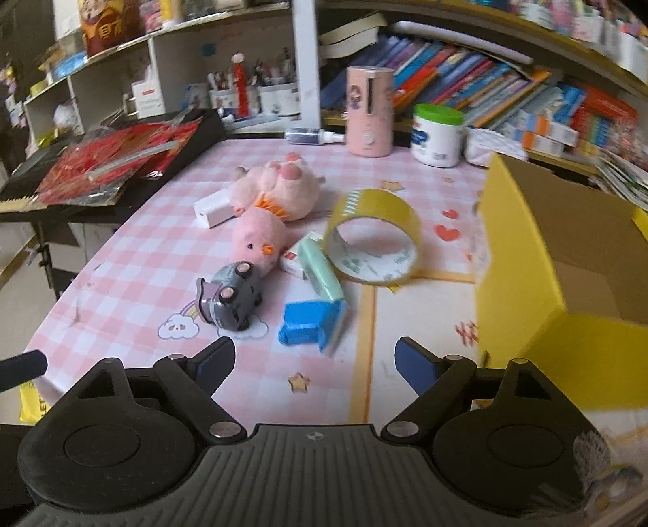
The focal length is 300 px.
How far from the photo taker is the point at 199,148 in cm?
56.7

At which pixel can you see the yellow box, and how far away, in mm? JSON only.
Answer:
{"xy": [559, 300], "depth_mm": 116}

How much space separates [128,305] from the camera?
0.284 metres

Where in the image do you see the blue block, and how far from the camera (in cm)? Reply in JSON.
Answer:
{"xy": [313, 327], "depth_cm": 23.0}

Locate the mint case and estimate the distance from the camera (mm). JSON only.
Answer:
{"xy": [323, 268], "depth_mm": 267}

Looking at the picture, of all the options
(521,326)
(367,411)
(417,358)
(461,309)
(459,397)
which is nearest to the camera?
(459,397)

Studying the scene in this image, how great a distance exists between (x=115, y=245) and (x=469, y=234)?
0.479 meters

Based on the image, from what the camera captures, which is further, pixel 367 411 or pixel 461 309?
pixel 461 309

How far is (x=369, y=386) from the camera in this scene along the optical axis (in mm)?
217

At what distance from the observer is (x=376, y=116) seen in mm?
465

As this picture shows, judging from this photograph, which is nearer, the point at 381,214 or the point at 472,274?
the point at 381,214

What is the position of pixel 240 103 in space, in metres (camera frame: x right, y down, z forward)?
(-0.153, -0.356, 0.571)

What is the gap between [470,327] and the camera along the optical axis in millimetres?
249

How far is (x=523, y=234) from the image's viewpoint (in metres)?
0.175

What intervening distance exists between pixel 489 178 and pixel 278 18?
2.539 ft

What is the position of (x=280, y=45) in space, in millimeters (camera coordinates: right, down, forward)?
(-90, -641, 690)

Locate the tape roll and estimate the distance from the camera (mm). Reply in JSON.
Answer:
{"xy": [375, 239], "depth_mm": 343}

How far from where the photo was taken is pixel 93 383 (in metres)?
0.067

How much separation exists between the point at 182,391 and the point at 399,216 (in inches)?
8.75

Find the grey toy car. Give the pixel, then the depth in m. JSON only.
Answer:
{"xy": [231, 301], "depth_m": 0.234}

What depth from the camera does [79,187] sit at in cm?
39.7

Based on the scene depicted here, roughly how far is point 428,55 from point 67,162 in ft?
2.817
